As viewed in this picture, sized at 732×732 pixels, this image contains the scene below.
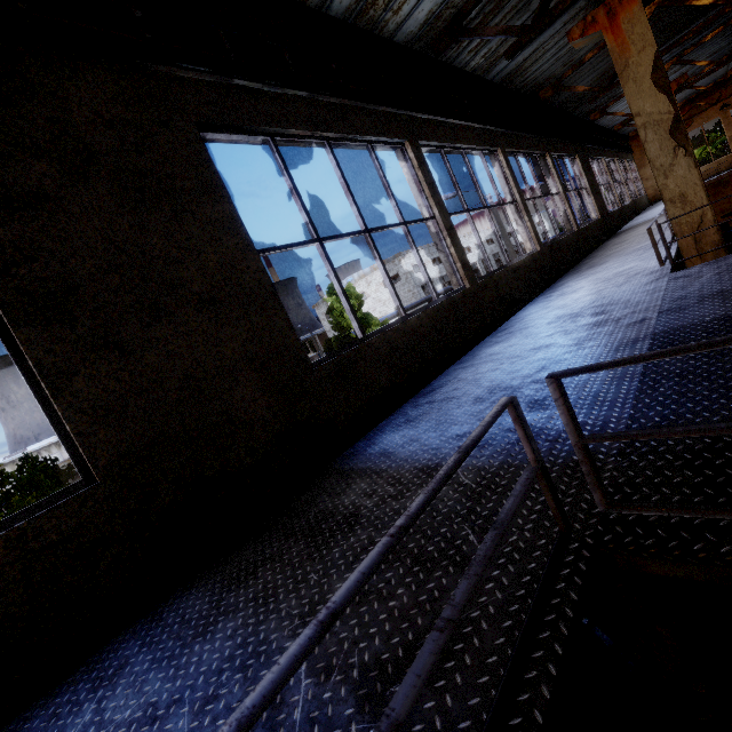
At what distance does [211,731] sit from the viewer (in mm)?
1355

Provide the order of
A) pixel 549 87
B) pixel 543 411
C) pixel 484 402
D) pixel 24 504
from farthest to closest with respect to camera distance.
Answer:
pixel 24 504 → pixel 549 87 → pixel 484 402 → pixel 543 411

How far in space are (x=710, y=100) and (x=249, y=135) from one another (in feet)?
113

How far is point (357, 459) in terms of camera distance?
3.44m

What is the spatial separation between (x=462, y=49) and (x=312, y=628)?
1032 centimetres

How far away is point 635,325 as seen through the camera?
351 cm

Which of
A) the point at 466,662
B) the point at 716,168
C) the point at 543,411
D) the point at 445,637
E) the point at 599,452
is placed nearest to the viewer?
the point at 445,637

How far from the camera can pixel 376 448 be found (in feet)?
11.4

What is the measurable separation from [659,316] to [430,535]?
10.5ft

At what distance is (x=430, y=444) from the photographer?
2994 millimetres

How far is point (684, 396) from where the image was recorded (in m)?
2.04

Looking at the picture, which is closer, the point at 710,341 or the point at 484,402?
the point at 710,341

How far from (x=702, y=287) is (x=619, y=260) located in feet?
16.6

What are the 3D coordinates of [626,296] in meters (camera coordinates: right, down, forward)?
(3.35, -0.89, 4.71)

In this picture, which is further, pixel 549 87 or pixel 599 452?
pixel 549 87

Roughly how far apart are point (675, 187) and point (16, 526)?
8153 mm

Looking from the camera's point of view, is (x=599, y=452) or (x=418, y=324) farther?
(x=418, y=324)

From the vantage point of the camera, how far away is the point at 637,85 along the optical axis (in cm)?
522

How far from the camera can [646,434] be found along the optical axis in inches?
46.8

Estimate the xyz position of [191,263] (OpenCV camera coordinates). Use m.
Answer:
(-1.52, -0.89, 3.18)

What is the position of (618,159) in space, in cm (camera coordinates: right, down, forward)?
(1530, -1252, 2220)

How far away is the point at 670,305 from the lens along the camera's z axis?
3.59 meters

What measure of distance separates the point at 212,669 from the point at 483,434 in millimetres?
1669
